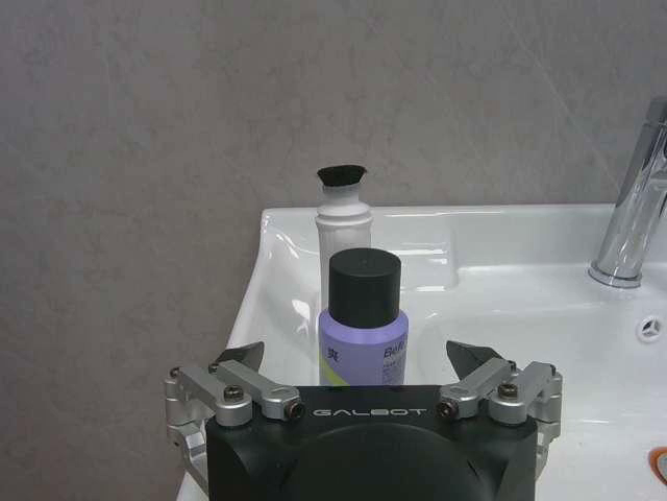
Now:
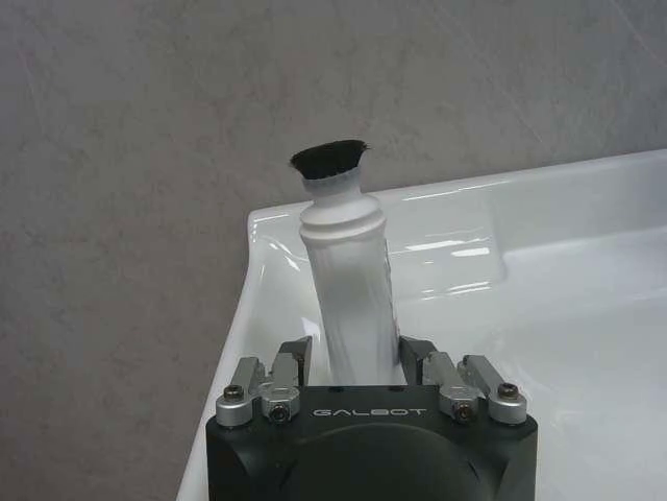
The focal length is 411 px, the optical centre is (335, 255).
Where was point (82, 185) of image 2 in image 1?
[132, 170]
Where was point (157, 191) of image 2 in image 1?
[192, 183]
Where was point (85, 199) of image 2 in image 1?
[132, 182]
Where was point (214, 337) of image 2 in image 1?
[216, 310]
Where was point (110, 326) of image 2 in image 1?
[131, 289]
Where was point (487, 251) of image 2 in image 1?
[446, 261]
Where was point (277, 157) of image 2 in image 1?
[292, 169]
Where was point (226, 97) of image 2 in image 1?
[259, 118]
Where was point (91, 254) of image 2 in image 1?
[127, 226]
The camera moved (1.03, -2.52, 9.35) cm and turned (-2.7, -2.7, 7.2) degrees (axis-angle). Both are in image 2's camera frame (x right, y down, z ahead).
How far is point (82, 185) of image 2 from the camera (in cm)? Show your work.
Match in image 1: (132, 170)
Lens distortion: small
Corrected for the turn = (132, 170) rotated by (2.7, 2.7, -7.2) degrees = (144, 176)
Shift in x = 144 - 82 = 62 px
Pixels from centre = 144 - 335 = -191 px
Depth = (focal length * move right - pixels from centre * move ahead) / shift = (411 * 1.03 - (-191) * 9.35) / 62 = (423.33 - (-1785.85)) / 62 = 2209.18 / 62 = 35.6 cm
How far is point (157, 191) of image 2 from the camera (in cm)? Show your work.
Match in image 1: (192, 183)
Lens distortion: small
Corrected for the turn = (192, 183) rotated by (2.7, 2.7, -7.2) degrees = (203, 181)
Shift in x = 203 - 157 = 46 px
Pixels from centre = 203 - 335 = -132 px
Depth = (focal length * move right - pixels from centre * move ahead) / shift = (411 * 1.03 - (-132) * 9.35) / 46 = (423.33 - (-1234.2)) / 46 = 1657.53 / 46 = 36.0 cm
